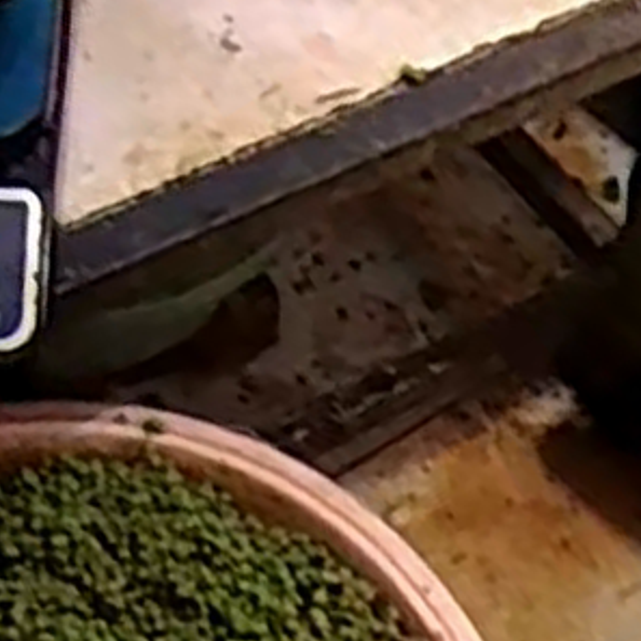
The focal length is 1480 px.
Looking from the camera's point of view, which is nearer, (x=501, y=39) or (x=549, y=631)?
(x=501, y=39)

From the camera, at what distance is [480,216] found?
1156 millimetres

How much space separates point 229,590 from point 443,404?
1.507ft

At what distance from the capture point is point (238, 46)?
2.008 ft

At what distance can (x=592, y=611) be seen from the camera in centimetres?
97.2

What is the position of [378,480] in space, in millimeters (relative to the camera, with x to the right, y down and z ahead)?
(39, 109, 1010)

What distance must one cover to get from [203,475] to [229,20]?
194 millimetres

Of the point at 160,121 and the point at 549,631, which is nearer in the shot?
the point at 160,121

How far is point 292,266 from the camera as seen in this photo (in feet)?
3.627

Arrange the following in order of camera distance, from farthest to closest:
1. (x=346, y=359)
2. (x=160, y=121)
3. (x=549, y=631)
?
(x=346, y=359) → (x=549, y=631) → (x=160, y=121)

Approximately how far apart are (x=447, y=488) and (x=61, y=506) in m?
0.442

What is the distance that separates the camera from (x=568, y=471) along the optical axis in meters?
1.038

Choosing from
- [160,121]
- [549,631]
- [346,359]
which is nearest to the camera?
[160,121]

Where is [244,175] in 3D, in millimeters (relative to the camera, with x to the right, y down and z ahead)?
(-29, -56, 577)

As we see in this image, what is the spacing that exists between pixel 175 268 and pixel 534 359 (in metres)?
0.504

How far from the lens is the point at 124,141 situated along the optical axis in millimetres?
579

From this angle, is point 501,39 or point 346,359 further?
point 346,359

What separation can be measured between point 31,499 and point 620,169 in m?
0.707

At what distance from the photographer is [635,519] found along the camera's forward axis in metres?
1.020

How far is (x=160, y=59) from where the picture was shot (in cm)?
60.4

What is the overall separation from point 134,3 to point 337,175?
0.383 ft

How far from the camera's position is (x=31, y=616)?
61.8 centimetres

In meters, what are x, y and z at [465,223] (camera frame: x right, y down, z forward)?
(0.109, -0.073, 1.152)
